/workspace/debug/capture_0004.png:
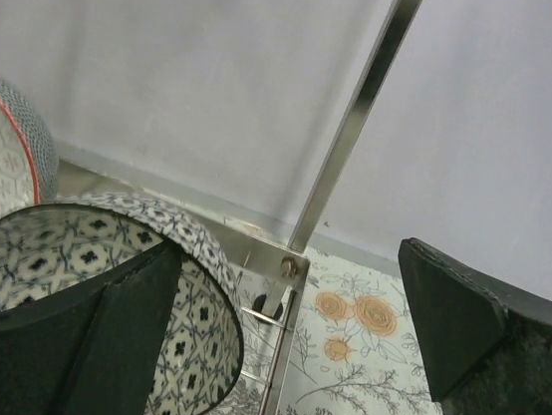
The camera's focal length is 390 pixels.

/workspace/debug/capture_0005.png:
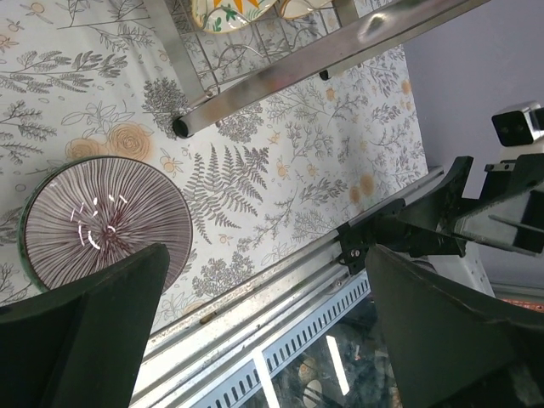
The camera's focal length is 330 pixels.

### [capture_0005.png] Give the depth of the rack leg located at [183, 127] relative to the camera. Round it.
Maybe 14 inches.

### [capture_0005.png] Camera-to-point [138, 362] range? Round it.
Close to 5 inches.

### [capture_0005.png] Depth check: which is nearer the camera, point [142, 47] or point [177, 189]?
Point [177, 189] is nearer.

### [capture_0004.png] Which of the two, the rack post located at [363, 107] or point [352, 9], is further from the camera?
Point [352, 9], it's more distant.

